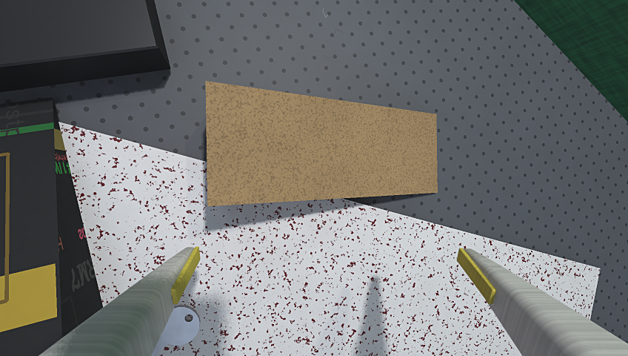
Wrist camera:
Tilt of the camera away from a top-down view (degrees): 14 deg
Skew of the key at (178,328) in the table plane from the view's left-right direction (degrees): 56 deg
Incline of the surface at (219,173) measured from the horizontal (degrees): 19 deg
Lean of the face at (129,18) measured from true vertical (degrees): 90 deg
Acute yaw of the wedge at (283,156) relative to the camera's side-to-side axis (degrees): 1 deg
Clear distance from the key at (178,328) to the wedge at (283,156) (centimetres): 5.6 cm
